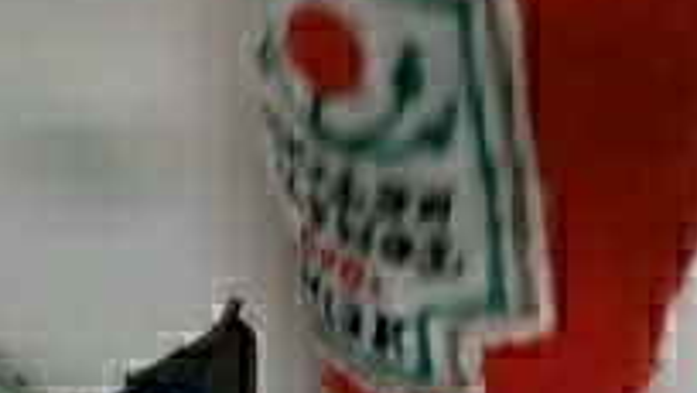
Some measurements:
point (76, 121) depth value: 0.201 metres
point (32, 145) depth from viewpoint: 0.200 metres
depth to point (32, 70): 0.200 metres
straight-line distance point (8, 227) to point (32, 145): 0.016 metres
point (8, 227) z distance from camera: 0.200 metres
